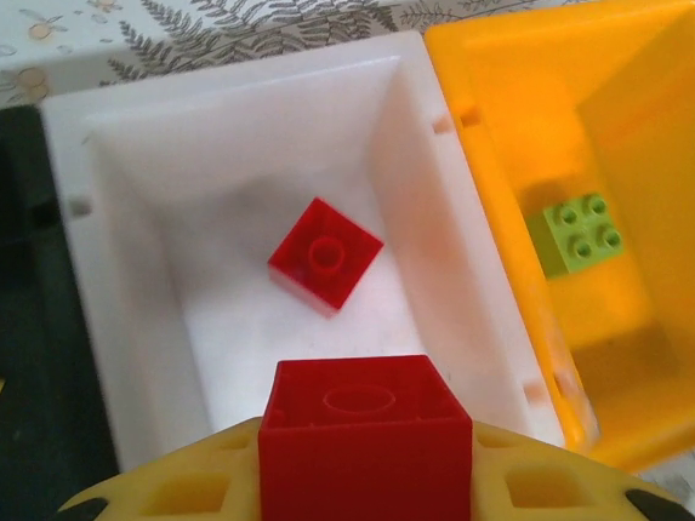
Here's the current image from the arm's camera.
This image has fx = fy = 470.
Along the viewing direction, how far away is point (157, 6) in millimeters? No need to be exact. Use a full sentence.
Point (157, 6) lies at roughly 235 mm from the camera.

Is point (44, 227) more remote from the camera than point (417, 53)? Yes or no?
no

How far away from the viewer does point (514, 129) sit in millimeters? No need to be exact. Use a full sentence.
Measured from the camera, point (514, 129) is 240 mm away.

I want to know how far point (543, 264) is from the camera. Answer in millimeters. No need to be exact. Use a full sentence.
Point (543, 264) sits 221 mm from the camera.

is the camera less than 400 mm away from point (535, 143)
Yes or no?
yes

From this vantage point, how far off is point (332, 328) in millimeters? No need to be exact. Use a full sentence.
Measured from the camera, point (332, 328) is 211 mm away.

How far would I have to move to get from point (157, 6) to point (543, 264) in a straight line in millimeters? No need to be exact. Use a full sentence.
The Euclidean distance from point (157, 6) to point (543, 264) measures 226 mm.

